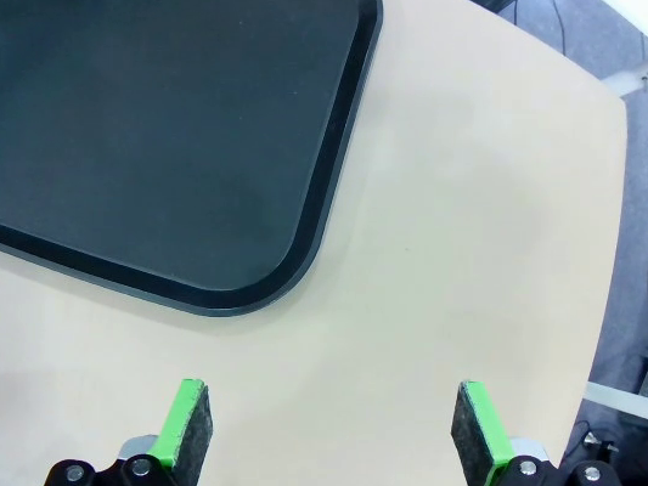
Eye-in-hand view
Q: How far is pixel (38, 459) from me, looking through this camera? Round it. Reply in plain English.
A: Roughly 0.22 m.
Q: How far is pixel (567, 340) from me, looking through this camera? Round it. Reply in plain English.
A: Roughly 0.31 m.
Q: How far is pixel (221, 304) from me, looking through this camera? Round it. Reply in plain English.
A: Roughly 0.24 m.
